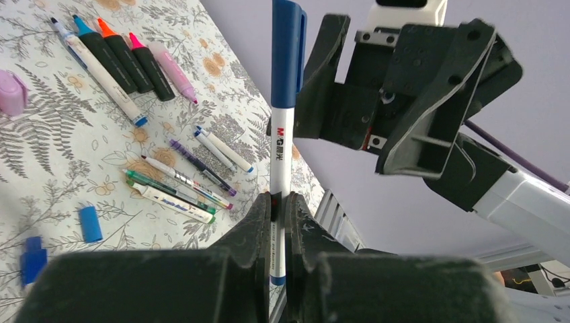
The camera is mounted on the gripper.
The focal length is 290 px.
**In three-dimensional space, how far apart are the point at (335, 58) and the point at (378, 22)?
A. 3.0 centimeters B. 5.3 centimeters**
B.

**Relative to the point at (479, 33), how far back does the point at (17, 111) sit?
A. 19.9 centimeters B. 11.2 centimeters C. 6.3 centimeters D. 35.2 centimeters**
C.

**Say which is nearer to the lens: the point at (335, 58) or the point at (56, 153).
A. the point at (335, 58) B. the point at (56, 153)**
A.

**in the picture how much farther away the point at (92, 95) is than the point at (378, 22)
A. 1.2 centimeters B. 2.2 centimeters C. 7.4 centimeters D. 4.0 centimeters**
C.

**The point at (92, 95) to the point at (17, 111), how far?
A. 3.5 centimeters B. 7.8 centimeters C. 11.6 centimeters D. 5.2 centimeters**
B.

